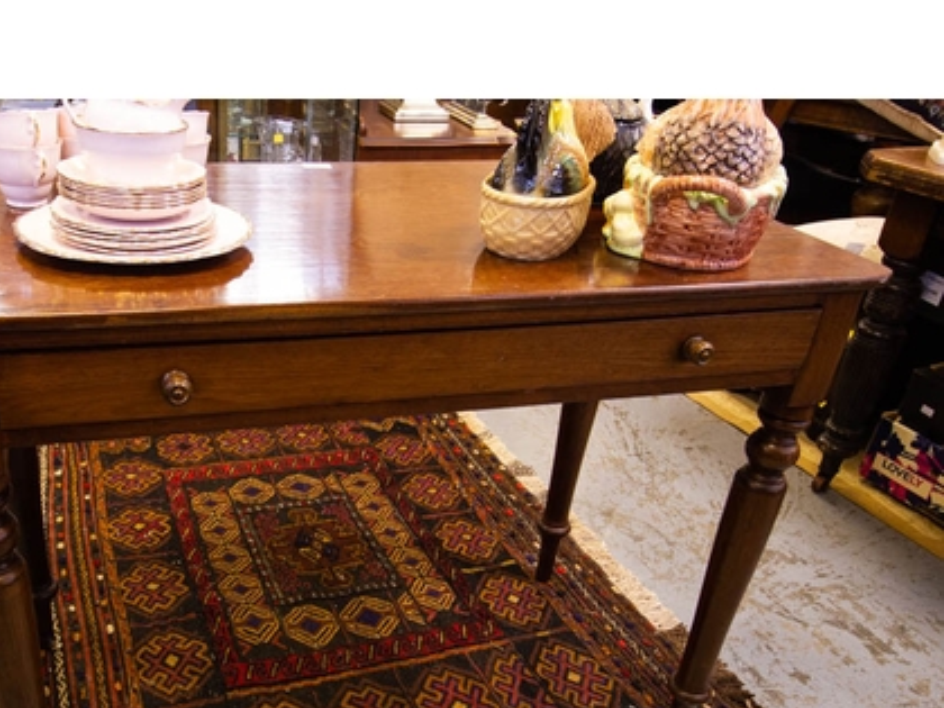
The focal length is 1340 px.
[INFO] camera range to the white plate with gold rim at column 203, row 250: 1.57 meters
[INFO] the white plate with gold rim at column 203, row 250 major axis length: 0.28 meters
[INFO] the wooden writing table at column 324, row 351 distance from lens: 1.56 meters
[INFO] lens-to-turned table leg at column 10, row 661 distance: 1.63 meters
